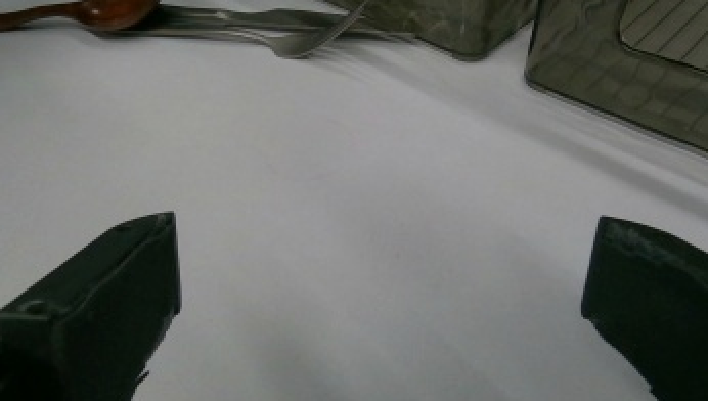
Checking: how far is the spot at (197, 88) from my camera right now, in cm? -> around 23.2 centimetres
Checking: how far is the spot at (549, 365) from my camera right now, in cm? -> around 12.6 centimetres
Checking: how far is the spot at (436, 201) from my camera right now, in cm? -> around 16.7 centimetres
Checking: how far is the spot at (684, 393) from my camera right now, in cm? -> around 7.1 centimetres
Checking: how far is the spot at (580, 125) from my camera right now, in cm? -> around 18.5 centimetres
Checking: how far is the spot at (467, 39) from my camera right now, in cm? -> around 21.6 centimetres
